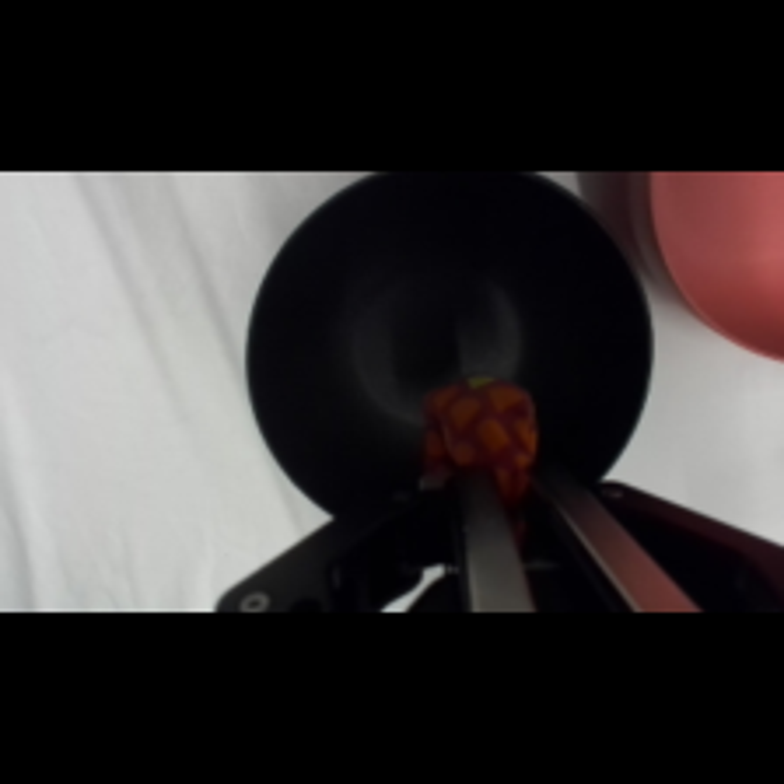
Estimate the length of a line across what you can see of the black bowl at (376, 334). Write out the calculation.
True size ≈ 16.8 cm
Edges: (245, 359), (645, 308)
Size in pixels = sqrt((645 - 245)^2 + (359 - 308)^2) = 403 px
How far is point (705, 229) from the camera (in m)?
0.215
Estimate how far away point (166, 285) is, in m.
0.238
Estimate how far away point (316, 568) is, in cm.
8.5
